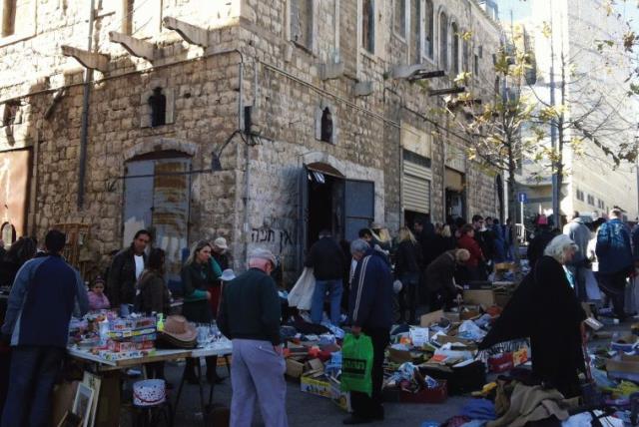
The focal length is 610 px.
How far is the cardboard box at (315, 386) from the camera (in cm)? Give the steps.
Endpoints: (300, 381), (331, 389)
True size ≈ 34.0 cm
Size in pixels = √((331 - 300)² + (389 - 381)²) = 32 px
Depth = focal length · true size / size in pixels = 610 · 34.0 / 32 = 648.1 cm
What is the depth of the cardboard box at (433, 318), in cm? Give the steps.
Endpoints: (419, 322), (444, 315)
True size ≈ 39.2 cm
Size in pixels = √((444 - 419)² + (322 - 315)²) = 26 px
Depth = focal length · true size / size in pixels = 610 · 39.2 / 26 = 919.7 cm
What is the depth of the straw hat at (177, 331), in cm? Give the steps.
Endpoints: (157, 334), (197, 334)
True size ≈ 33.2 cm
Size in pixels = 197 - 157 = 40 px
Depth = focal length · true size / size in pixels = 610 · 33.2 / 40 = 506.3 cm
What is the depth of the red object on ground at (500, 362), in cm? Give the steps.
Endpoints: (487, 362), (513, 362)
True size ≈ 30.2 cm
Size in pixels = 513 - 487 = 26 px
Depth = focal length · true size / size in pixels = 610 · 30.2 / 26 = 708.5 cm
